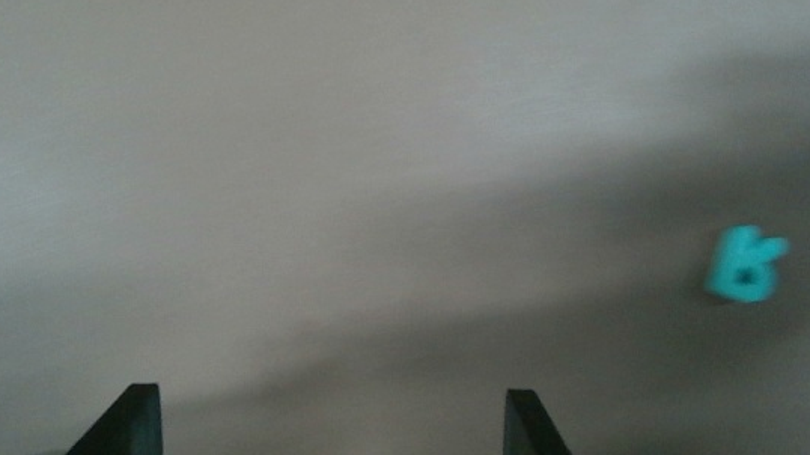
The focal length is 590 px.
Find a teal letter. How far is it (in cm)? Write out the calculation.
Location: (744, 265)
Edges: (714, 253), (775, 275)
Span in pixels = sqrt((775 - 714)**2 + (275 - 253)**2) = 65 px
Real span ~ 3.2 cm
Depth = focal length * real span / span in pixels = 590 * 3.2 / 65 = 29.0 cm
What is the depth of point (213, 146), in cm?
25.0
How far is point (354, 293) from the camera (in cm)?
25.7
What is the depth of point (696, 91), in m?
0.28
